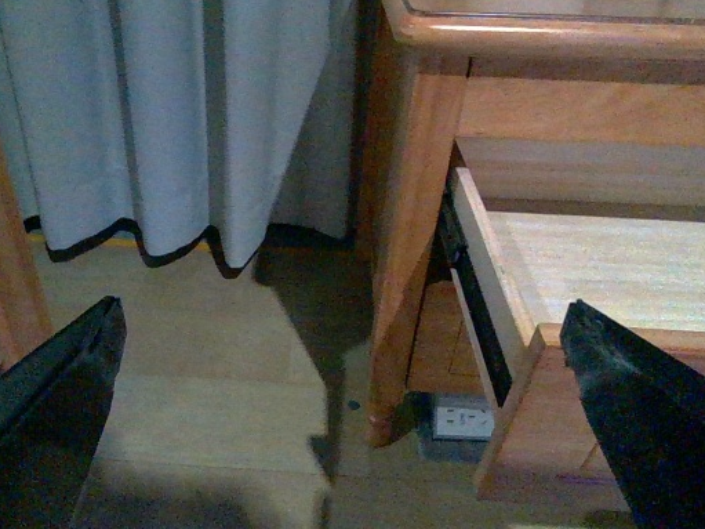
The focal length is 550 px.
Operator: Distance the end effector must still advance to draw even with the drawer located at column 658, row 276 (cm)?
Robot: 22.9 cm
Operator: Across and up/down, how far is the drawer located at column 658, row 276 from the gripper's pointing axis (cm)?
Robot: right 24.9 cm; down 16.6 cm
